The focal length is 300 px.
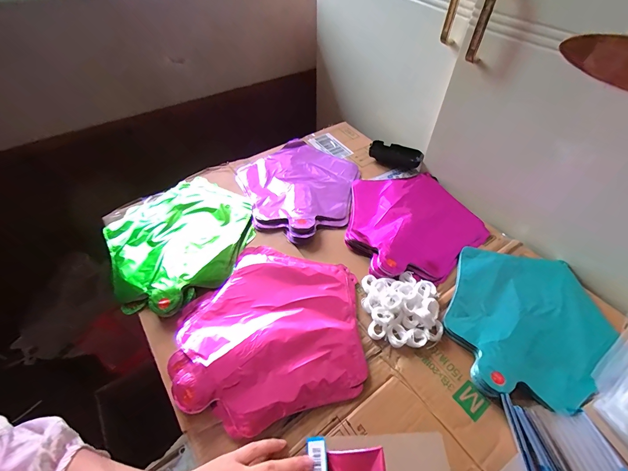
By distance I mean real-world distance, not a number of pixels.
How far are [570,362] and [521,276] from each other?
0.13m

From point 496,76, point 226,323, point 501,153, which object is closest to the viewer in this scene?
point 226,323

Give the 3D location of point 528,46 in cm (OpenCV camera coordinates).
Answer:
(37.3, -32.8, 53.0)

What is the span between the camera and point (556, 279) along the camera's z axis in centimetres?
47.9

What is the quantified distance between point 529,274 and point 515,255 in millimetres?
51

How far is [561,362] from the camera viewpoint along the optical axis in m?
0.39

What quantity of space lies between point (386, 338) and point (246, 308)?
0.654 ft

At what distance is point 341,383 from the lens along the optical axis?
1.223 feet

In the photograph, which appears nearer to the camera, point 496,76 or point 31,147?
point 496,76

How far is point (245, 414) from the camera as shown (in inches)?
13.74

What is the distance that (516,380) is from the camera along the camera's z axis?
365 mm

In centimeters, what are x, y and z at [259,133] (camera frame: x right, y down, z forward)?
(-19.3, -36.4, 108.3)

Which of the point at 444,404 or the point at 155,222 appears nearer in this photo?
the point at 444,404

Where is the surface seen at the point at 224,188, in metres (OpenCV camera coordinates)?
(-0.186, -0.098, 0.636)

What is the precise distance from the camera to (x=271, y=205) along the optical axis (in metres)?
0.57

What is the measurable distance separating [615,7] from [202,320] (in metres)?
0.84

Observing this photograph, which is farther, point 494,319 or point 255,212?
point 255,212

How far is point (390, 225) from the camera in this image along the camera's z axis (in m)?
0.53

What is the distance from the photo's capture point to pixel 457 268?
49.1cm

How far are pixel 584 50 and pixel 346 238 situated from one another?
0.39 meters

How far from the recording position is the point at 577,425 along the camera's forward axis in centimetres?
33.6

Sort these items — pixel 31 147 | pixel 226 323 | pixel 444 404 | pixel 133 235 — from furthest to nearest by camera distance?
pixel 31 147 → pixel 133 235 → pixel 226 323 → pixel 444 404

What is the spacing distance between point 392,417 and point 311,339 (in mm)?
131
